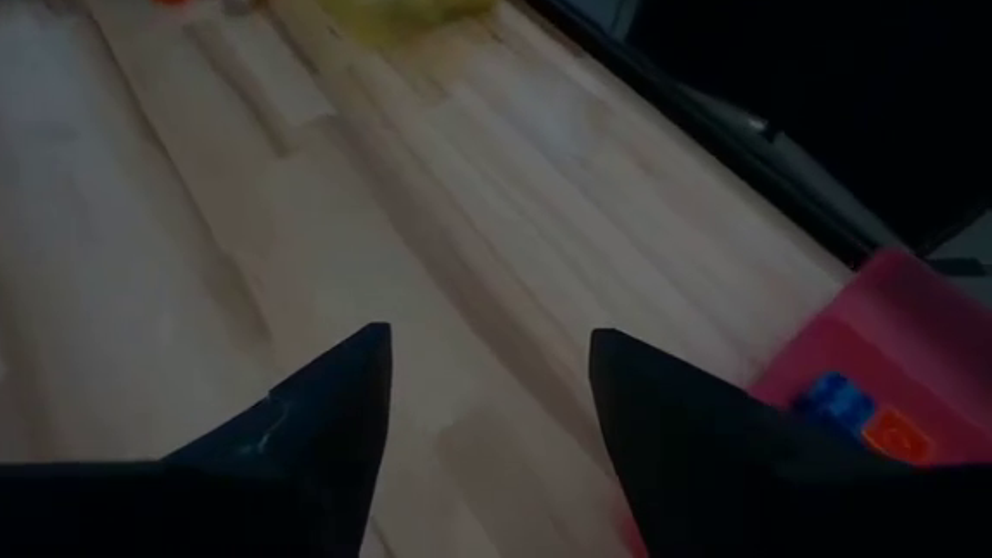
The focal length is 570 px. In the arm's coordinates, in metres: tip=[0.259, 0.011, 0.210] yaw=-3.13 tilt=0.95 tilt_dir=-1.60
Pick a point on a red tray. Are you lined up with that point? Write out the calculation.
Red tray: pixel (906, 351)
Going straight down, the gripper lands at: (442, 520)
Gap right in the image ≈ 0.314 m
Gap up in the image ≈ 0.106 m
Image right, in the arm's axes = (cos(yaw), sin(yaw)) = (cos(-3.13), sin(-3.13)) = (-1.000, -0.012)
Image up, in the arm's axes = (-sin(yaw), cos(yaw)) = (0.012, -1.000)
Move = gap right * image right + gap up * image up = 0.314 * (-1.000, -0.012) + 0.106 * (0.012, -1.000) = (-0.313, -0.110) m
Goal = tip + move = (0.259, 0.011) + (-0.313, -0.110) = (-0.054, -0.099) m
Distance to move = sqrt((-0.313)^2 + (-0.110)^2) = 0.332 m
Lined up (within 0.02 m)? 0.332 >= 0.02, so no
